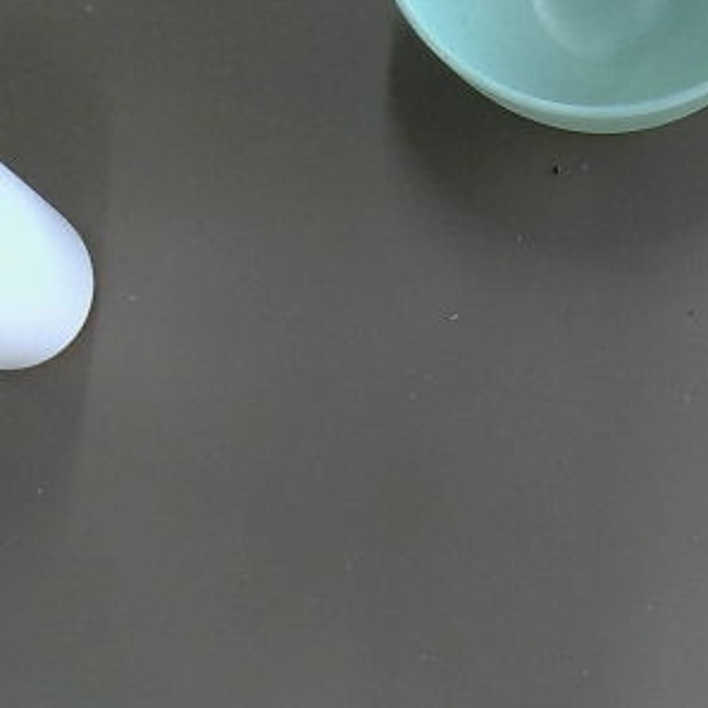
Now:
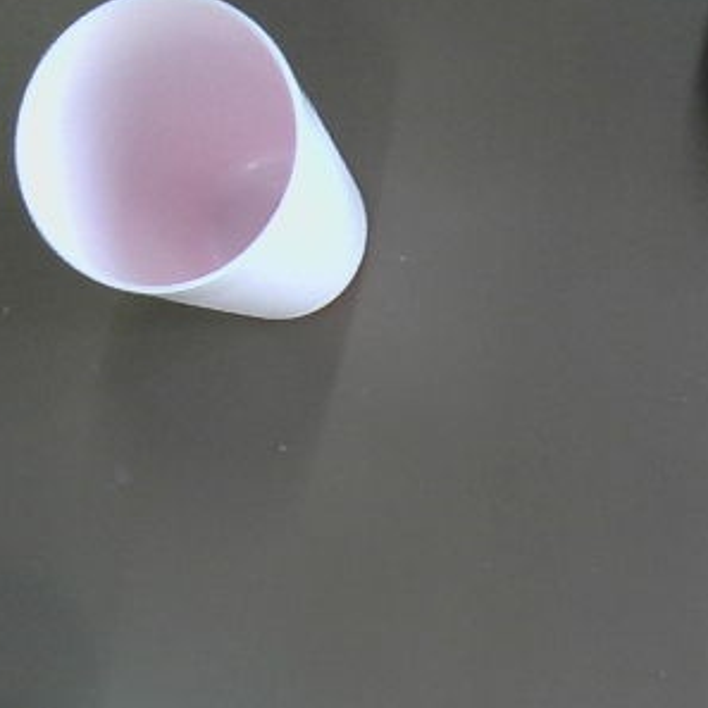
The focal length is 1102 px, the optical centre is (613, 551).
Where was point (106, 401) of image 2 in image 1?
out of view
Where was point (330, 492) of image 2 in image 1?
[90, 525]
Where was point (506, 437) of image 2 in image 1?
[250, 452]
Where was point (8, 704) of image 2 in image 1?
out of view
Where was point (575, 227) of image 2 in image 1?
[290, 247]
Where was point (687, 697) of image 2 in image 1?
[450, 674]
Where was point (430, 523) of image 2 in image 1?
[188, 542]
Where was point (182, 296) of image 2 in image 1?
out of view
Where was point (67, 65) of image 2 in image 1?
out of view
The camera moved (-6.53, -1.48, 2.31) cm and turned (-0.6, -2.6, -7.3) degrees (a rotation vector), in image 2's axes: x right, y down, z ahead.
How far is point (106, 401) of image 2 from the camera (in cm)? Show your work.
In image 1: out of view, so can't triangulate
Depth ≈ 36.5 cm
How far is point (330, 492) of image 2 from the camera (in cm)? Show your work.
In image 1: (90, 525)
Lens distortion: small
Without the rotation = (90, 525) rotated by (0.6, 2.6, 7.3) degrees = (158, 452)
Disparity in x = 158 - 330 = -172 px
Pixels from centre = 158 - 613 = -455 px
Depth = (focal length · move right - pixels from centre · move ahead) / disparity = (1102 · (-6.53) - (-455) · 2.31) / (-172) = (-7196.06 - (-1051.05)) / (-172) = -6145.01 / (-172) = 35.7 cm
